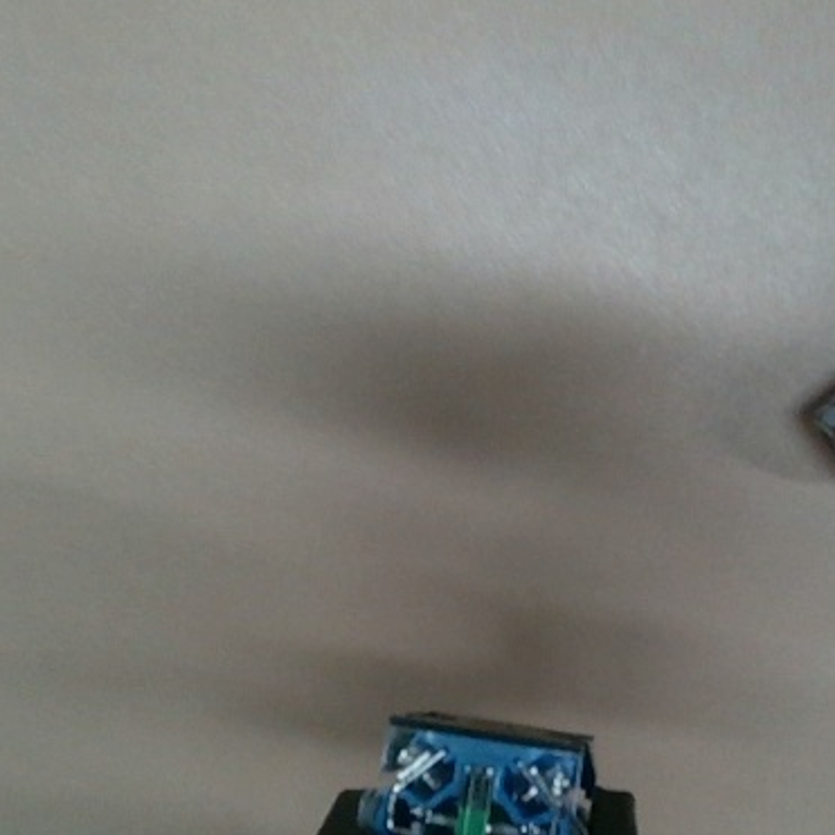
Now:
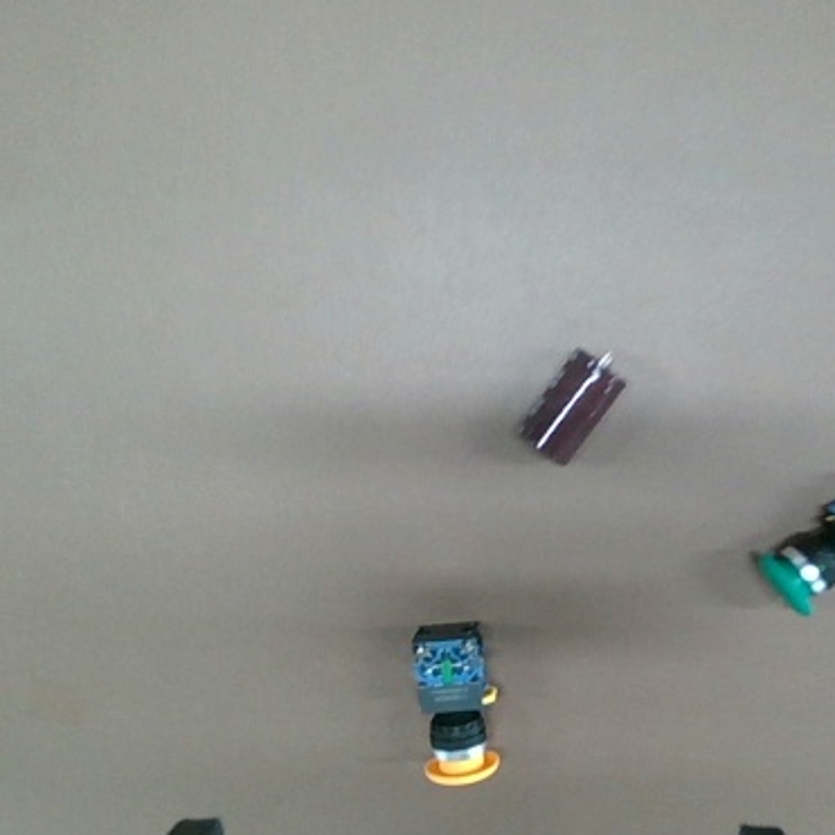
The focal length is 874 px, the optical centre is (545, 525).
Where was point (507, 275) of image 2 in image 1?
out of view
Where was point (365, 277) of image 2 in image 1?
[594, 14]
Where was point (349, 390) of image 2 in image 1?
[497, 248]
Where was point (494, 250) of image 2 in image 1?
out of view
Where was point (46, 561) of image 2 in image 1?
out of view
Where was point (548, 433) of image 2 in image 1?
out of view
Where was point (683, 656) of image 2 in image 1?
out of view
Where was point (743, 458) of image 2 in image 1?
out of view
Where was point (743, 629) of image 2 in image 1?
out of view
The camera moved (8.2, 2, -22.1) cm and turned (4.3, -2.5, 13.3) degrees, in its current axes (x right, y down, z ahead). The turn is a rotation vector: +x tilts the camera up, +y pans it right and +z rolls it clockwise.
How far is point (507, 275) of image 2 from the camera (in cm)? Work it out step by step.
In image 1: out of view, so can't triangulate
Depth ≈ 42.4 cm
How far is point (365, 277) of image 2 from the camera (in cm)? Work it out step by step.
In image 1: (594, 14)
Lens distortion: small
With the camera's turn undone = (594, 14) rotated by (-4.3, 2.5, -13.3) degrees = (522, 96)
Disparity in y = 96 - 277 = -181 px
Pixels from centre = 96 - 525 = -429 px
Depth = (focal length * move down - pixels from centre * move ahead) / disparity = (874 * 2 - (-429) * (-22.1)) / (-181) = (1748 - 9480.9) / (-181) = -7732.9 / (-181) = 42.7 cm
